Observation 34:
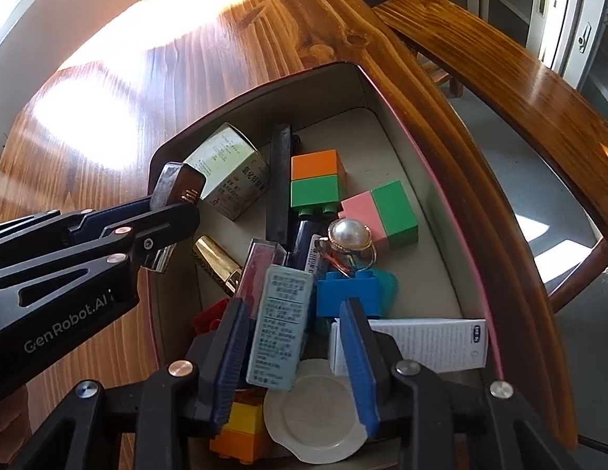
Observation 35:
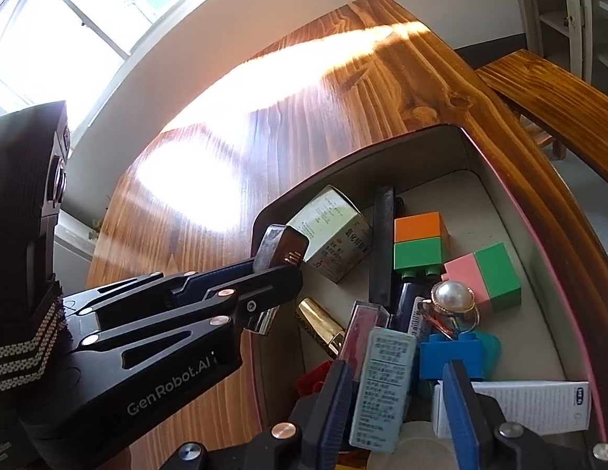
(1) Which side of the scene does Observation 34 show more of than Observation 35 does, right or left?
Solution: right
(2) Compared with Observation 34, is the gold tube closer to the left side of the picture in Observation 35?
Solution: no
